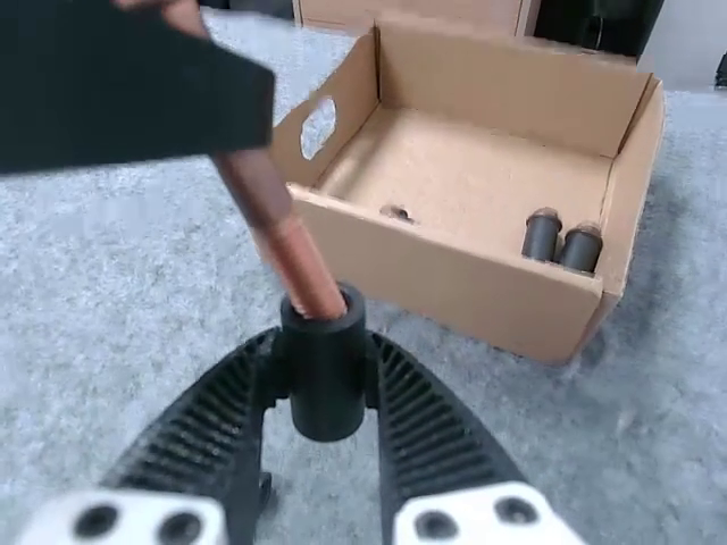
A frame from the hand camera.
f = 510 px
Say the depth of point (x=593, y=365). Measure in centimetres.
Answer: About 25.5 cm.
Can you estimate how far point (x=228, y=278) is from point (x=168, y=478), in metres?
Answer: About 0.237 m.
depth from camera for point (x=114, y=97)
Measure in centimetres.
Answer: About 7.7 cm.
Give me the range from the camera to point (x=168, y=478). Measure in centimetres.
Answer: About 8.3 cm.
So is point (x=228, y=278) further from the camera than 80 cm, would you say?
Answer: No.
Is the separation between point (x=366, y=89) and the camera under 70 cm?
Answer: Yes.
